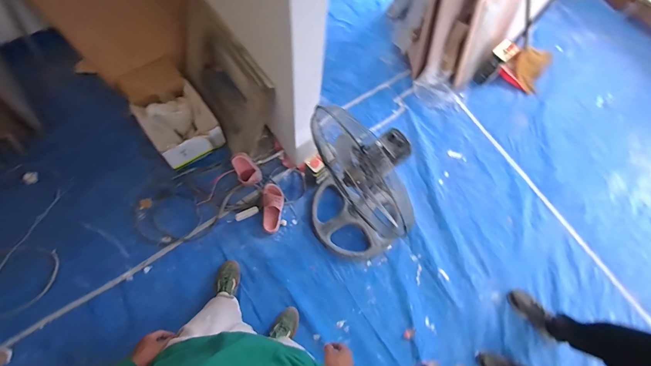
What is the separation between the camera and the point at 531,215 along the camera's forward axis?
1.746 m

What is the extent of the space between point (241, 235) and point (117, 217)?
24.51 inches

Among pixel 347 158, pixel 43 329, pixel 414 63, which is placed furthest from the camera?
pixel 414 63

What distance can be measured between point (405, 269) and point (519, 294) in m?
0.570

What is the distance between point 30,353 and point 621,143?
330.0 centimetres

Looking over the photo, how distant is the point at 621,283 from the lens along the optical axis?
1672 mm

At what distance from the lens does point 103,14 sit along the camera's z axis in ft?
4.800

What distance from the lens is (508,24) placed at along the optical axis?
1.796 meters

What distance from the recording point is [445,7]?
5.258 ft

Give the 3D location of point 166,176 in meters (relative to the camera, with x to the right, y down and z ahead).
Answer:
(-0.854, -0.034, 1.621)

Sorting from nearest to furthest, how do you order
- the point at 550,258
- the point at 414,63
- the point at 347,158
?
the point at 347,158 → the point at 550,258 → the point at 414,63

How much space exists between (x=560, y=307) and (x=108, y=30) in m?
2.702

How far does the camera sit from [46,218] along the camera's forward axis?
1.463 metres

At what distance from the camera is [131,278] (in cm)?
142.9

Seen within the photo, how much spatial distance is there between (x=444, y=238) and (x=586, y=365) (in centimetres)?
84.4

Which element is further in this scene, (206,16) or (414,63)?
(414,63)

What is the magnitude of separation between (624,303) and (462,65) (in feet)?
5.094

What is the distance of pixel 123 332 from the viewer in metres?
1.330

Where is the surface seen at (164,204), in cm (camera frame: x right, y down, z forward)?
(-83.0, 11.2, 155.7)

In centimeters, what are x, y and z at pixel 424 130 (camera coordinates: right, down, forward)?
(61.0, -32.7, 186.5)

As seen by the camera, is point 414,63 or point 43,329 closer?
point 43,329

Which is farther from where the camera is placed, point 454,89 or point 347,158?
point 454,89

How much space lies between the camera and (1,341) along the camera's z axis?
1.285m
